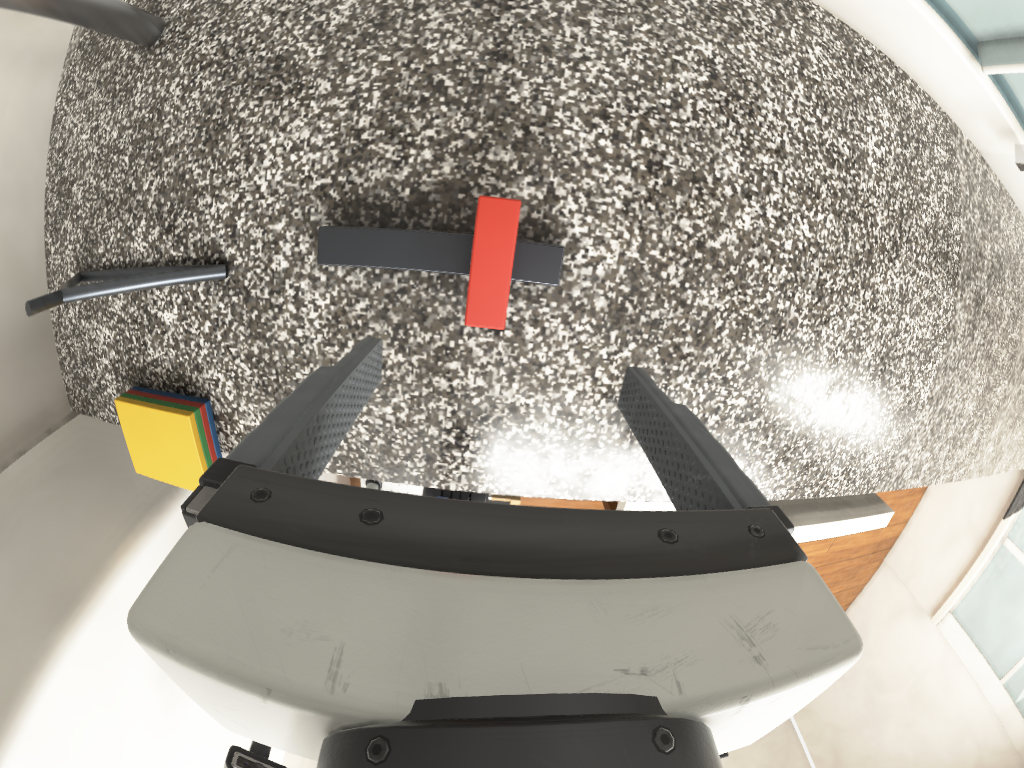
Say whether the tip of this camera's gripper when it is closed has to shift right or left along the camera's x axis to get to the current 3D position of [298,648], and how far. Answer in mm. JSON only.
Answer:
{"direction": "left", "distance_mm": 24}

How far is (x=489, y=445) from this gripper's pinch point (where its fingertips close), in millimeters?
240

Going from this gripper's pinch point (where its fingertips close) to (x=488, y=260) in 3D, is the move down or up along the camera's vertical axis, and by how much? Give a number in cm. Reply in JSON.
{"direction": "up", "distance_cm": 8.1}

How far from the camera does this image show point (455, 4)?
0.258 m

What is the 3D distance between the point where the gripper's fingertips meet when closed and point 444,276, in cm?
19.3

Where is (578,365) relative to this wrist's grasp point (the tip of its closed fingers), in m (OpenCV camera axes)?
(0.072, -0.013, 0.195)

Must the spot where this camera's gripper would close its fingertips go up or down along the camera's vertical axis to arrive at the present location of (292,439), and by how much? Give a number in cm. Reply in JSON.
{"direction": "down", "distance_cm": 2.2}

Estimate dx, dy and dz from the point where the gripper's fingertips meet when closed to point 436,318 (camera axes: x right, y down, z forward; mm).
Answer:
(-69, -58, 172)

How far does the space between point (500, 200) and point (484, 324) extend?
9.1 cm

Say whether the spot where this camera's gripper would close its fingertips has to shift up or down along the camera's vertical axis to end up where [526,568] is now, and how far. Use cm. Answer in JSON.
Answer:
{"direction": "down", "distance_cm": 3.7}

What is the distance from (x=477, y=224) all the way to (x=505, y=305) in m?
0.062

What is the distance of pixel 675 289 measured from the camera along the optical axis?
0.375 m

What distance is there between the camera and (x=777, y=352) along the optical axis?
0.404 m

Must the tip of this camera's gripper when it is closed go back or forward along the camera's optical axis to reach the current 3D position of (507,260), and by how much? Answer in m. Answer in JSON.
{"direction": "forward", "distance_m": 0.065}

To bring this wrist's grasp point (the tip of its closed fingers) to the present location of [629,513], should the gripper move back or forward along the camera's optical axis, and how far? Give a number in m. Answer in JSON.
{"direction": "back", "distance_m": 0.129}

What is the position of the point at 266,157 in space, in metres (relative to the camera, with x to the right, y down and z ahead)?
(-0.248, -0.229, 0.306)

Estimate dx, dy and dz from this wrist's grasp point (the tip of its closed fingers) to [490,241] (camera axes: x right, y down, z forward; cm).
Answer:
(-1.1, -9.4, 6.0)

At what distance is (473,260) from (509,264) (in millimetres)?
26

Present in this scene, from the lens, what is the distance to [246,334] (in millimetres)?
376

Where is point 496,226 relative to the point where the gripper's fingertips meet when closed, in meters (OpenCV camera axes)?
(-0.006, -0.104, 0.056)
